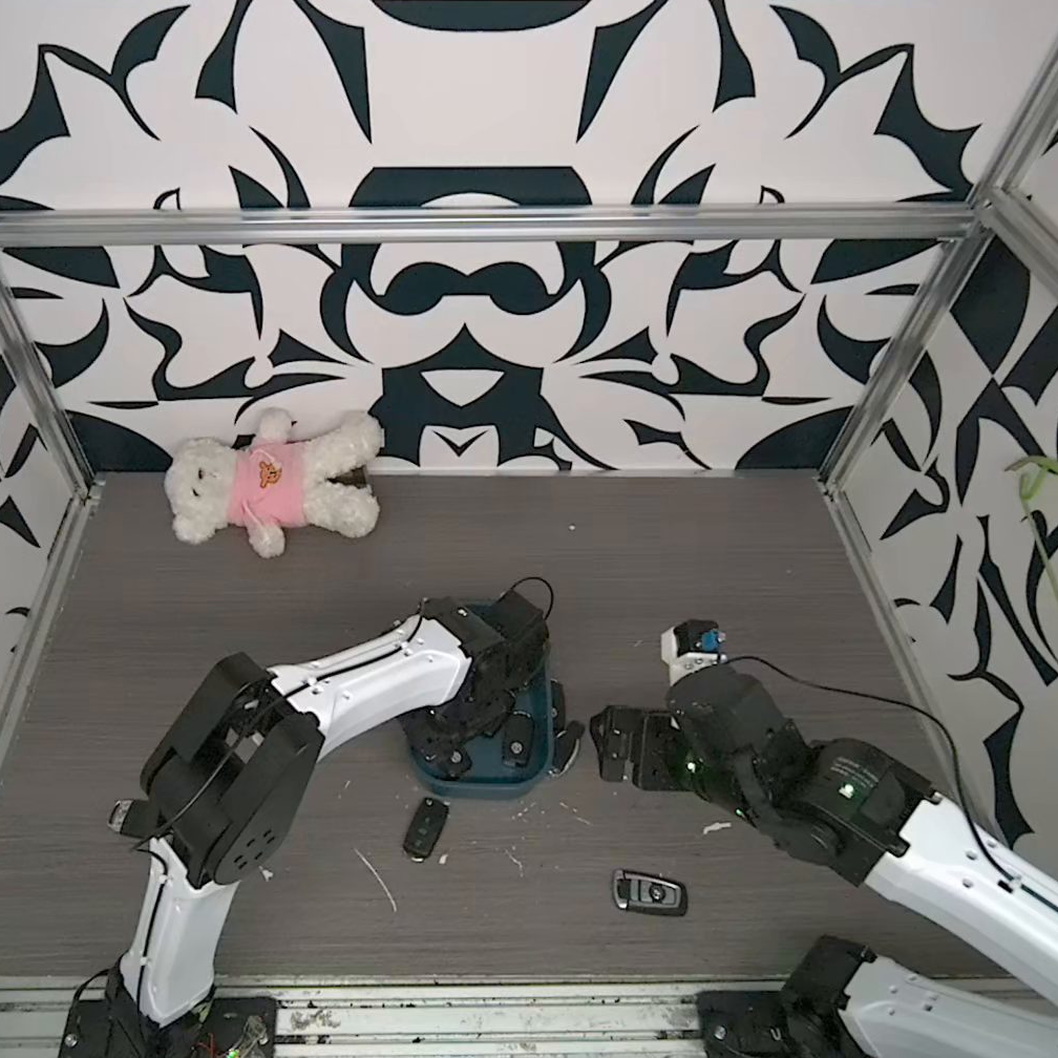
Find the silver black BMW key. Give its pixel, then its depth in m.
(646, 893), 0.827 m
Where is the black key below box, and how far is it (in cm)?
(426, 823), 87.3 cm
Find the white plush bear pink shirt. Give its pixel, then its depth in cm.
(268, 486), 110.3 cm
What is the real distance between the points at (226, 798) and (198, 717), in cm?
5.6
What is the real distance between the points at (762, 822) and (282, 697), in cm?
34.2
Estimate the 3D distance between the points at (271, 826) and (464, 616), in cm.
25.5
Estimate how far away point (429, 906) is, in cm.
83.5
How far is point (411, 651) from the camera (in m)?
0.617
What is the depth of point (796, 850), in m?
0.533
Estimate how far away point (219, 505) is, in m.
1.099
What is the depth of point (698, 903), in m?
0.841
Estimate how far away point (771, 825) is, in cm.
53.6
